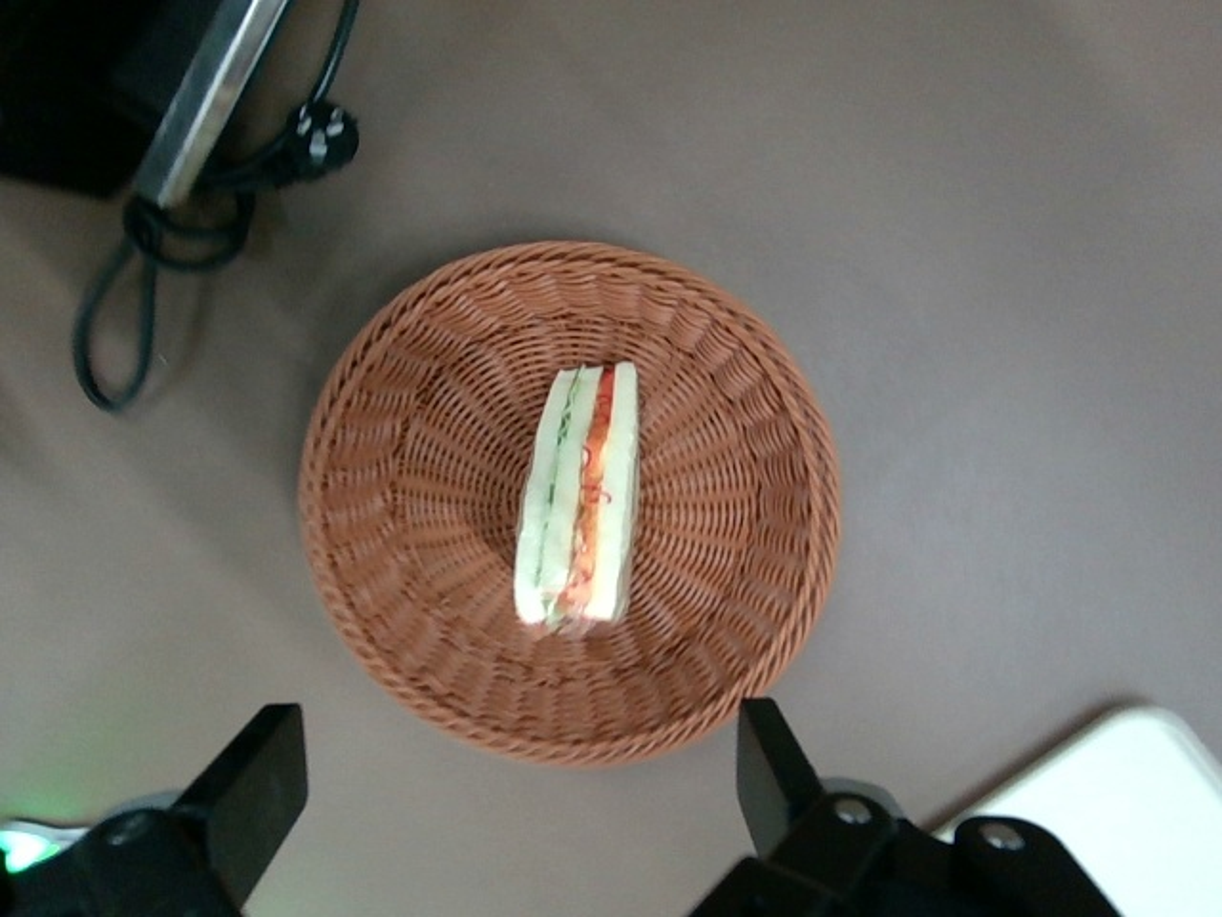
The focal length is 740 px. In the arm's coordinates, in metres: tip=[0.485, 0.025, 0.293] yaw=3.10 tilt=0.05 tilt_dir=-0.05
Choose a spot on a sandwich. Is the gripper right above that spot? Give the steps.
Sandwich: pixel (575, 497)
Where the gripper would land: (607, 509)
Offset right in the picture ≈ -0.016 m
Offset up in the picture ≈ 0.005 m
Picture right, in the arm's axes = (cos(yaw), sin(yaw)) = (cos(3.10), sin(3.10)) = (-0.999, 0.042)
Picture up, in the arm's axes = (-sin(yaw), cos(yaw)) = (-0.042, -0.999)
Move = offset right × picture right + offset up × picture up = -0.016 × (-0.999, 0.042) + 0.005 × (-0.042, -0.999) = (0.016, -0.006) m
New position = tip + move = (0.485, 0.025) + (0.016, -0.006) = (0.501, 0.019) m
Length of the move = √(0.016² + (-0.006)²) = 0.017 m
Lined up (within 0.02 m)? 0.017 < 0.02, so yes
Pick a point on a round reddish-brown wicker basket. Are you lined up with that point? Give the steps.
Round reddish-brown wicker basket: pixel (411, 631)
Where the gripper would land: (607, 509)
Offset right in the picture ≈ -0.123 m
Offset up in the picture ≈ -0.090 m
Picture right, in the arm's axes = (cos(yaw), sin(yaw)) = (cos(3.10), sin(3.10)) = (-0.999, 0.042)
Picture up, in the arm's axes = (-sin(yaw), cos(yaw)) = (-0.042, -0.999)
Move = offset right × picture right + offset up × picture up = -0.123 × (-0.999, 0.042) + (-0.090) × (-0.042, -0.999) = (0.127, 0.085) m
New position = tip + move = (0.485, 0.025) + (0.127, 0.085) = (0.612, 0.110) m
Length of the move = √(0.127² + 0.085²) = 0.153 m
Lined up (within 0.02 m)? 0.153 ≥ 0.02, so no
